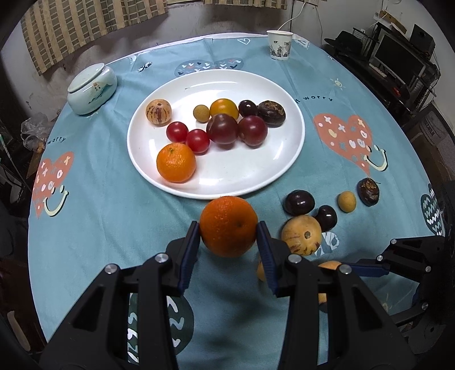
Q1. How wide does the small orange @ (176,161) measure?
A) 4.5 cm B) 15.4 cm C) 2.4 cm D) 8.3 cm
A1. A) 4.5 cm

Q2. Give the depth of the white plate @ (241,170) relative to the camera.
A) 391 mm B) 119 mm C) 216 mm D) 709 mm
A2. C) 216 mm

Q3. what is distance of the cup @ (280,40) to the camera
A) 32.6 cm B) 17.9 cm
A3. A) 32.6 cm

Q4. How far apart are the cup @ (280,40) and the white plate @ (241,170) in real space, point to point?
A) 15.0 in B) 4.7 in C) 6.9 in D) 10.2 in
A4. A) 15.0 in

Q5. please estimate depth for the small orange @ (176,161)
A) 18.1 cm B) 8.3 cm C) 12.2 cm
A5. A) 18.1 cm

